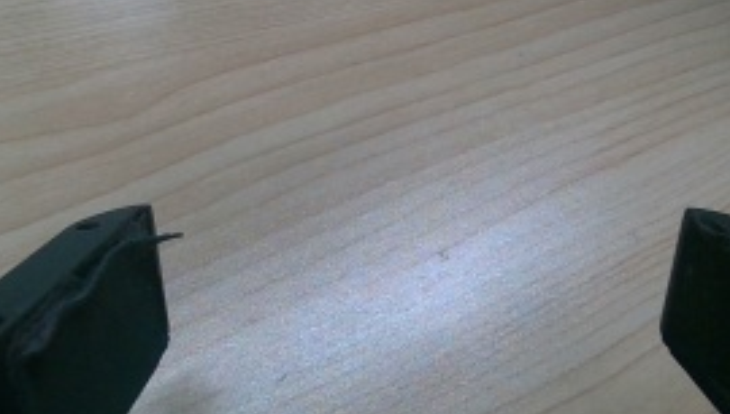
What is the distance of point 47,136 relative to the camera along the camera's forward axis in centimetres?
14.9

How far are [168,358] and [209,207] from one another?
0.128ft

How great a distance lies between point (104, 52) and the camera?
0.548 ft

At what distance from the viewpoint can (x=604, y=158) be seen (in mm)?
175

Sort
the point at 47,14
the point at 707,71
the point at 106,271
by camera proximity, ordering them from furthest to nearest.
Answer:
the point at 707,71 → the point at 47,14 → the point at 106,271

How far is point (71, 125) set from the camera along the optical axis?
0.152 m

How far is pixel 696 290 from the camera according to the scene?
0.295 ft

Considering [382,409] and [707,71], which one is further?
[707,71]

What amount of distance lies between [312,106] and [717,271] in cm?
11.3

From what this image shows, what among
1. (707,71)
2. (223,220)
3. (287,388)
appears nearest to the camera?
(287,388)

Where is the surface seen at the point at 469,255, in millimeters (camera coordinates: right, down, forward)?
(27, 13, 148)

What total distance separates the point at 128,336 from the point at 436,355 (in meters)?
0.070

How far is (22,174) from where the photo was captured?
0.142 metres

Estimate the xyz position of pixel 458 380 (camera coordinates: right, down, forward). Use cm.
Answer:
(2.1, 3.9, 12.9)

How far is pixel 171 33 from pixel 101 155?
47 millimetres

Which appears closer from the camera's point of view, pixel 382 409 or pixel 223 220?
pixel 382 409

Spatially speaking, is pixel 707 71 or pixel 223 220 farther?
pixel 707 71

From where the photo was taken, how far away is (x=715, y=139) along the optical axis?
189mm

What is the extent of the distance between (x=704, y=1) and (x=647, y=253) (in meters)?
0.132

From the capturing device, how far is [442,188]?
0.523 ft

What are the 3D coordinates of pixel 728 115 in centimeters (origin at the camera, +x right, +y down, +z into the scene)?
(12.3, -3.1, 19.7)

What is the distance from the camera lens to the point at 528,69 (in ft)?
0.631

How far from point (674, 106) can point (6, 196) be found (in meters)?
0.197
